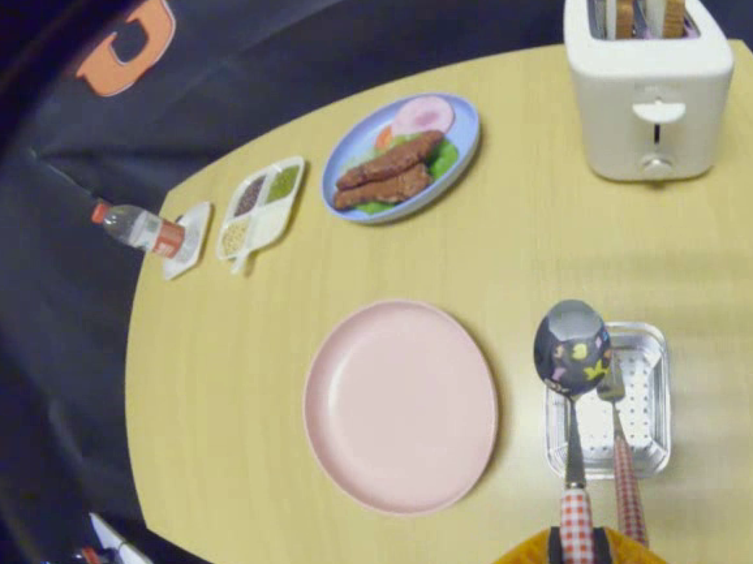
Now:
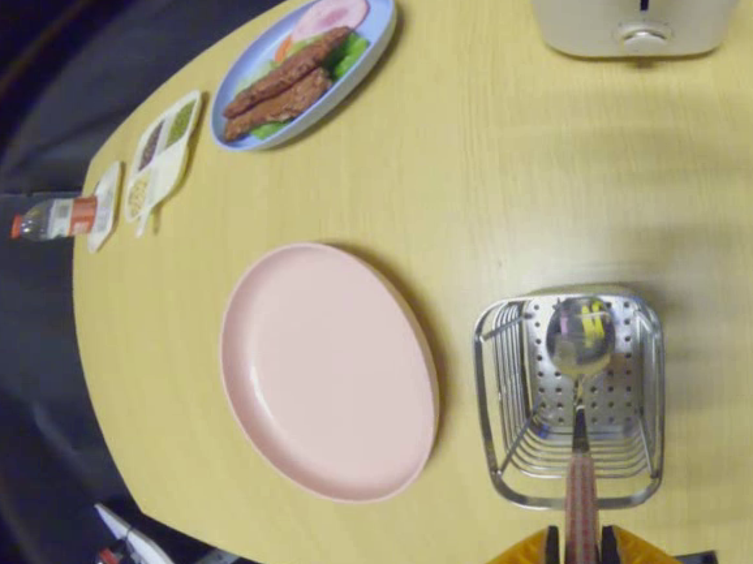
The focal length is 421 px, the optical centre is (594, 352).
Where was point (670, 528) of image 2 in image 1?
[682, 555]
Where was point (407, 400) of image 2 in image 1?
[468, 431]
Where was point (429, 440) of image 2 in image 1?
[480, 468]
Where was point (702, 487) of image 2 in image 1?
[710, 519]
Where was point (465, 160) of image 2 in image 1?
[533, 257]
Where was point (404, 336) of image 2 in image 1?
[482, 385]
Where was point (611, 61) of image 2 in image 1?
[635, 183]
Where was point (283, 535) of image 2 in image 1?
[307, 557]
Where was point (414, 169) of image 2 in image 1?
[494, 260]
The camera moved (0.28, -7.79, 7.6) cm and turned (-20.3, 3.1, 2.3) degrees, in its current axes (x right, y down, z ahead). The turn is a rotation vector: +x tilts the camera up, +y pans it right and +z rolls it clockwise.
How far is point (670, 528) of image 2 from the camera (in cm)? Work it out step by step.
In image 1: (682, 555)
Lens distortion: too large to triangulate
Depth by eye ≈ 28.1 cm
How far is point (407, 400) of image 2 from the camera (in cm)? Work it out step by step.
In image 1: (468, 431)
Lens distortion: too large to triangulate
Depth by eye ≈ 26.6 cm
